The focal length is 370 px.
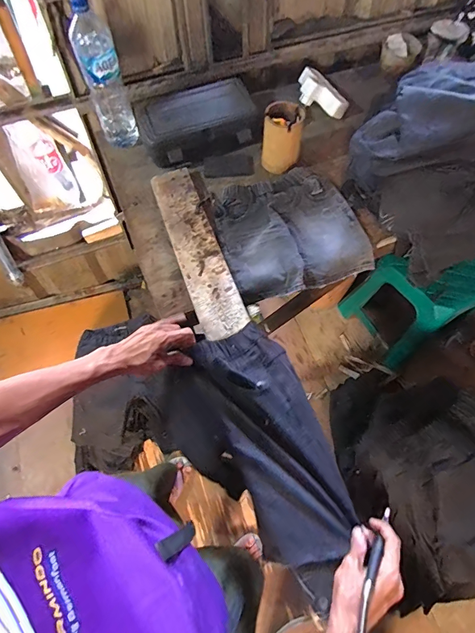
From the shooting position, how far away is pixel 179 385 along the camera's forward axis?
1372mm

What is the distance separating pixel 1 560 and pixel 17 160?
1.232 meters

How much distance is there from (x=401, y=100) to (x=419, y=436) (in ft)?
2.636

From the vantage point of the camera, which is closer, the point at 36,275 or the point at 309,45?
the point at 309,45

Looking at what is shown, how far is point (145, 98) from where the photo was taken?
40.87 inches

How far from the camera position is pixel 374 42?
1192 mm

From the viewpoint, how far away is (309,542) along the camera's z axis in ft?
1.912

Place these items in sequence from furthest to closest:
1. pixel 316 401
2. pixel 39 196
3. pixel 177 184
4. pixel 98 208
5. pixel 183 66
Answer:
pixel 316 401 → pixel 98 208 → pixel 39 196 → pixel 183 66 → pixel 177 184

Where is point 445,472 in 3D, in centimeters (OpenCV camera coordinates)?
(52.9, 39.7, 95.3)

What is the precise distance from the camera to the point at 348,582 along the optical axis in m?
0.514

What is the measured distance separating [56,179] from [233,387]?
110.2 centimetres

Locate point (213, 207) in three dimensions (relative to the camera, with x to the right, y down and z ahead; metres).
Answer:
(-0.059, -0.269, 0.919)

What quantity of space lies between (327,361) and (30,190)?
1337mm

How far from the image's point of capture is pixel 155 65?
1.081 m

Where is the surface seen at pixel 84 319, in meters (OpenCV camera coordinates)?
(-0.722, 0.012, 1.764)

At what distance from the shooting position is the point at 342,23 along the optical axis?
3.825 feet

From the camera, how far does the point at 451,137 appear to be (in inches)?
29.75

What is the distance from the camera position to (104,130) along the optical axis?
102.6 centimetres

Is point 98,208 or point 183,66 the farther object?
point 98,208

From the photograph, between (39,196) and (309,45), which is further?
(39,196)

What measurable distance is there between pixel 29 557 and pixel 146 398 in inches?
41.75

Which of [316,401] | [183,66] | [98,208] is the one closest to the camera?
[183,66]

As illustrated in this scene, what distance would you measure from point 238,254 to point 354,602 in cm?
65.3
